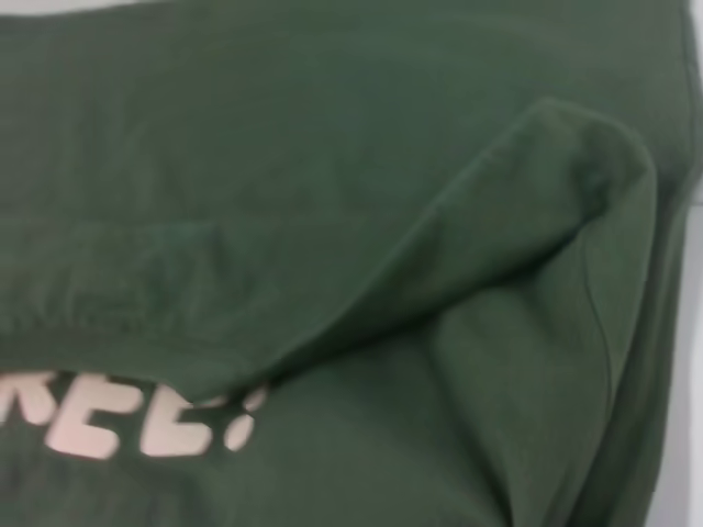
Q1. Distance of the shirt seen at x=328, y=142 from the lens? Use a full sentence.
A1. From the viewpoint of this photo, the shirt seen at x=328, y=142 is 14.5 in away.

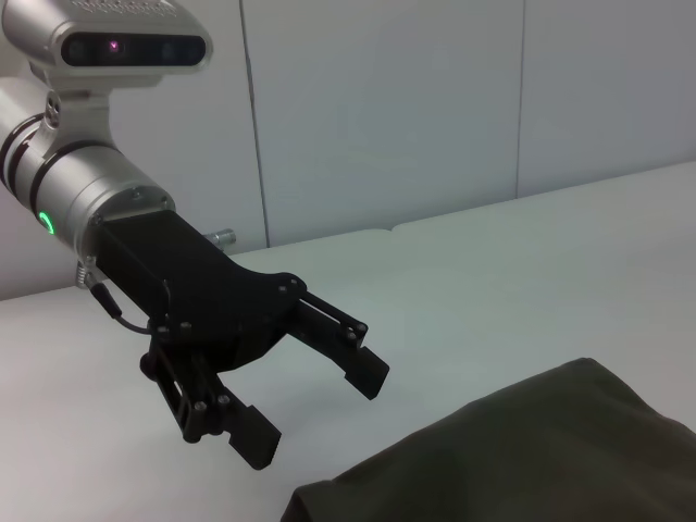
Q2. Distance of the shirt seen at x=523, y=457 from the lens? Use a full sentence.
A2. From the viewpoint of this photo, the shirt seen at x=523, y=457 is 16.3 in away.

